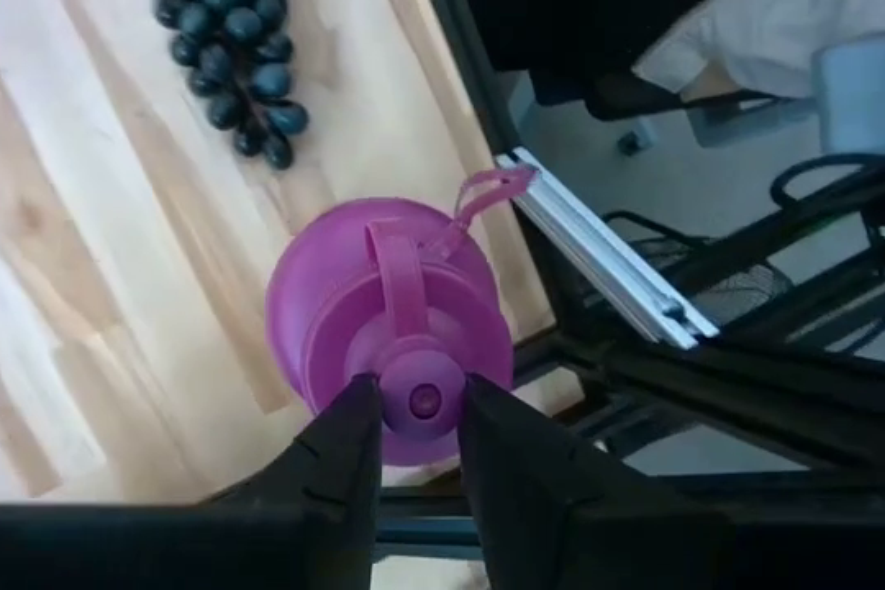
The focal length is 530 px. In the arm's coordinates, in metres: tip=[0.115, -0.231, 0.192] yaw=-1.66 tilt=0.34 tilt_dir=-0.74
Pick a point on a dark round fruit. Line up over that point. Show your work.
Dark round fruit: at (243, 27)
Going straight down, the gripper lands at: (422, 392)
Gap right in the image ≈ -0.038 m
Gap up in the image ≈ 0.136 m
Image right, in the arm's axes = (cos(yaw), sin(yaw)) = (cos(-1.66), sin(-1.66)) = (-0.089, -0.996)
Image up, in the arm's axes = (-sin(yaw), cos(yaw)) = (0.996, -0.089)
Move = gap right × image right + gap up × image up = -0.038 × (-0.089, -0.996) + 0.136 × (0.996, -0.089) = (0.139, 0.026) m
Target = tip + move = (0.115, -0.231) + (0.139, 0.026) = (0.254, -0.205) m
Distance to move = √(0.139² + 0.026²) = 0.141 m
Lined up already (within 0.02 m)? 0.141 ≥ 0.02, so no
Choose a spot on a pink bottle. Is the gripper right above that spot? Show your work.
Pink bottle: at (381, 292)
Going straight down, the gripper lands at: (422, 392)
Gap right in the image ≈ -0.007 m
Gap up in the image ≈ 0.020 m
Image right, in the arm's axes = (cos(yaw), sin(yaw)) = (cos(-1.66), sin(-1.66)) = (-0.089, -0.996)
Image up, in the arm's axes = (-sin(yaw), cos(yaw)) = (0.996, -0.089)
Move = gap right × image right + gap up × image up = -0.007 × (-0.089, -0.996) + 0.020 × (0.996, -0.089) = (0.021, 0.005) m
Target = tip + move = (0.115, -0.231) + (0.021, 0.005) = (0.136, -0.226) m
Distance to move = √(0.021² + 0.005²) = 0.022 m
Lined up (within 0.02 m)? 0.022 ≥ 0.02, so no
